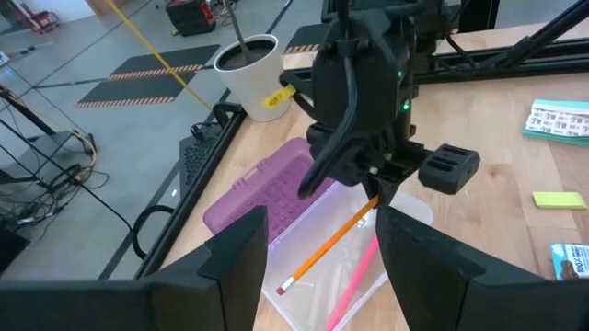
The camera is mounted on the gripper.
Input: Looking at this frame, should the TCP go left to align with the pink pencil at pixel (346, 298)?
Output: No.
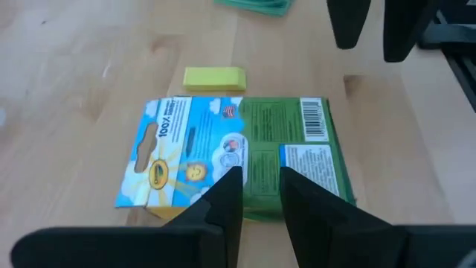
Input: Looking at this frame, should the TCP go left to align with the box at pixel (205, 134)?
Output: Yes.
